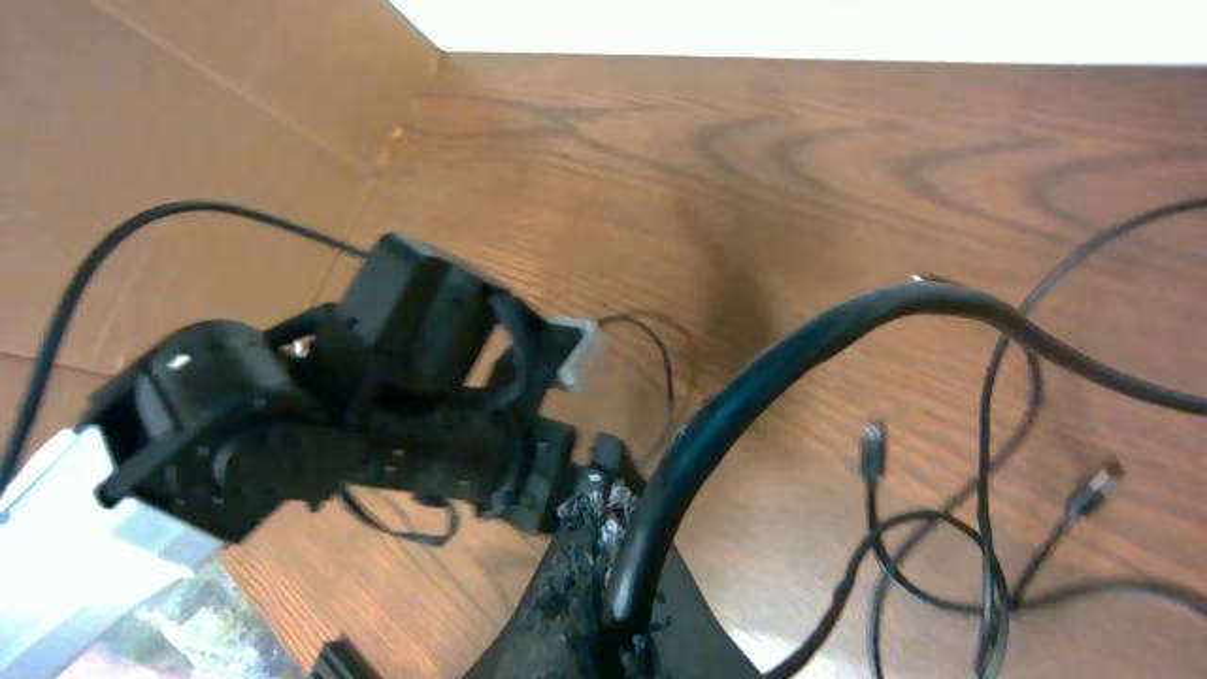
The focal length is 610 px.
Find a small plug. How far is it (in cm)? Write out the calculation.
Location: (1100, 487)
Edge pixels: (1067, 519), (1119, 467)
Span in the image = √((1119 - 1067)² + (519 - 467)²) = 74 px
Actual span ≈ 4.4 cm
Depth = focal length · actual span / span in the image = 610 · 4.4 / 74 = 36.3 cm
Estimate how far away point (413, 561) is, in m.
0.647
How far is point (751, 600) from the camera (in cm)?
45.9
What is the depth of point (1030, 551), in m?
0.381
